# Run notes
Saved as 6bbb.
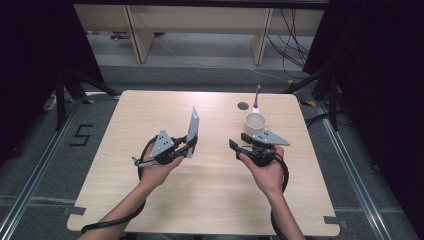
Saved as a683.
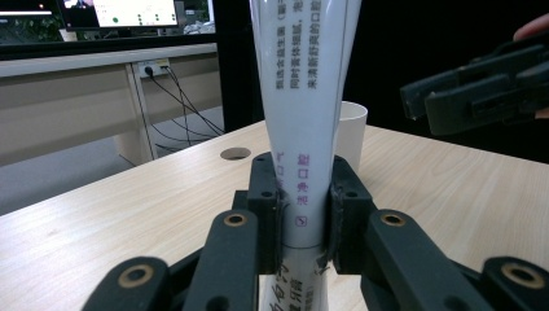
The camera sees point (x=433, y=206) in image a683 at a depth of 1ft.
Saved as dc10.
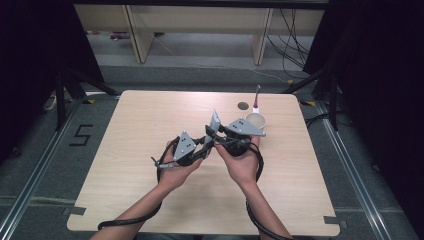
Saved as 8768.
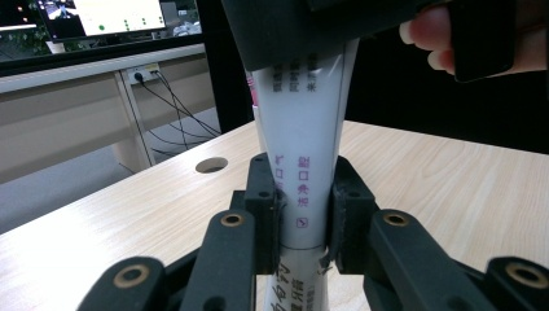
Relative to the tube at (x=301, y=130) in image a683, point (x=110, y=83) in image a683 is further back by 4ft.
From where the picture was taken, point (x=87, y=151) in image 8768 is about 5ft away.
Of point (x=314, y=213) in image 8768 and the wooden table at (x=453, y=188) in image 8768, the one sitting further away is the wooden table at (x=453, y=188) in image 8768.
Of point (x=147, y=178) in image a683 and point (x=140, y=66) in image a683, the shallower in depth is point (x=147, y=178) in image a683.
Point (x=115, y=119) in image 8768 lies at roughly 5ft from the camera.
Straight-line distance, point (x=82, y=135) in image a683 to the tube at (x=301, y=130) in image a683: 5ft.
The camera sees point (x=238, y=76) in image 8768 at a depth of 5ft.
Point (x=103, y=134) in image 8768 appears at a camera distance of 5ft.
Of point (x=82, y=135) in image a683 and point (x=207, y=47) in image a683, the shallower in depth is point (x=82, y=135) in image a683.
